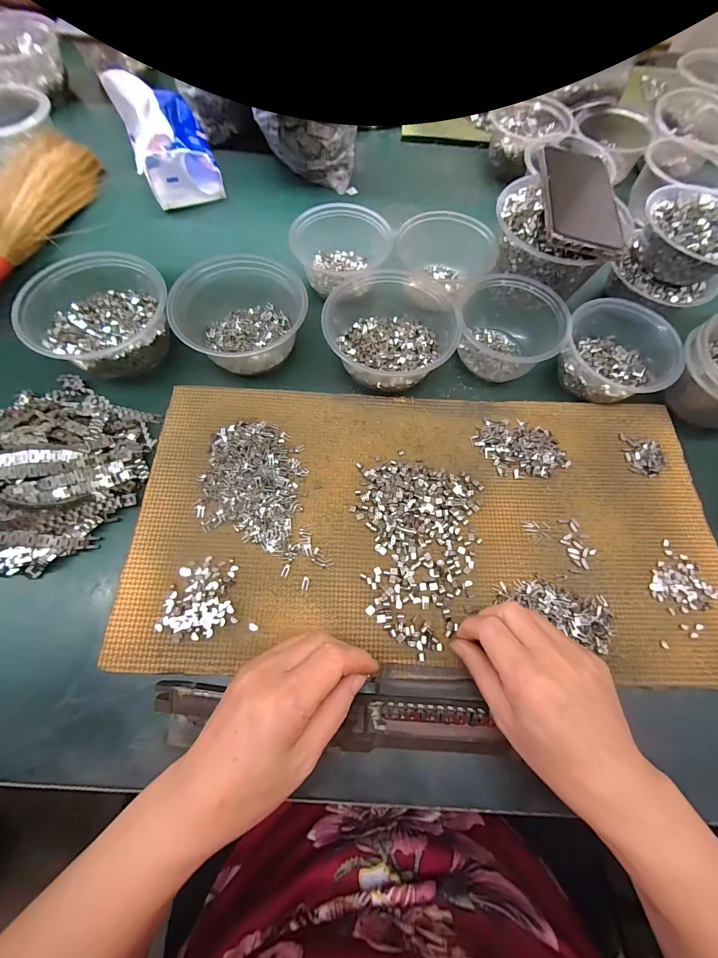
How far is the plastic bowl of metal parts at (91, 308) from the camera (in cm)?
35.5
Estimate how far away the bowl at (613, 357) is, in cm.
37.4
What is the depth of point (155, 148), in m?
0.41
